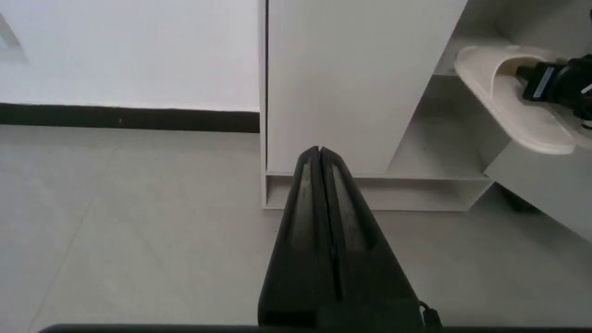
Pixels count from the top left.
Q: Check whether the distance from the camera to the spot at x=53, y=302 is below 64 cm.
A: Yes.
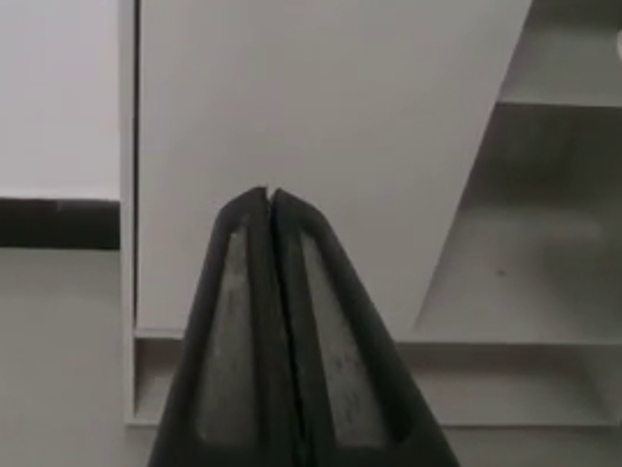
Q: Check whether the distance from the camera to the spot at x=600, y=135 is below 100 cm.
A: Yes.
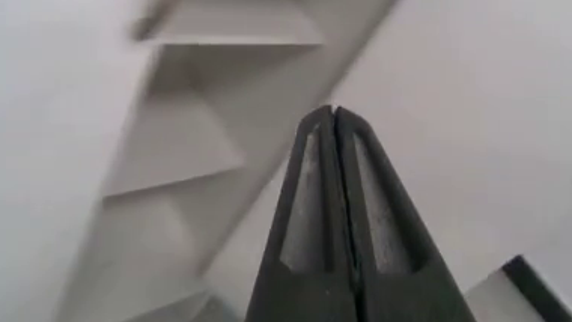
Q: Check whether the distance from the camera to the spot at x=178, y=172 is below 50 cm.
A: Yes.
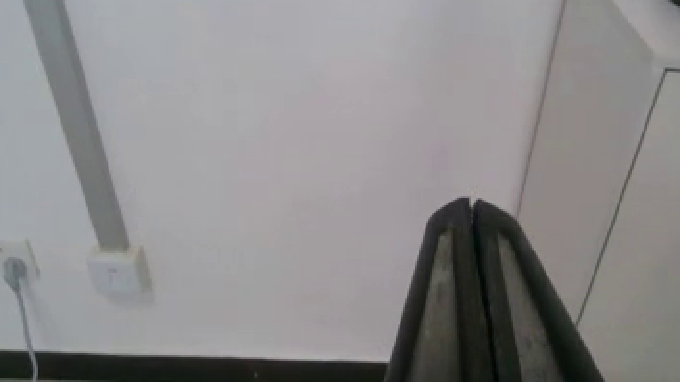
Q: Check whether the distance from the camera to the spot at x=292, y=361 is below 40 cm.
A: No.
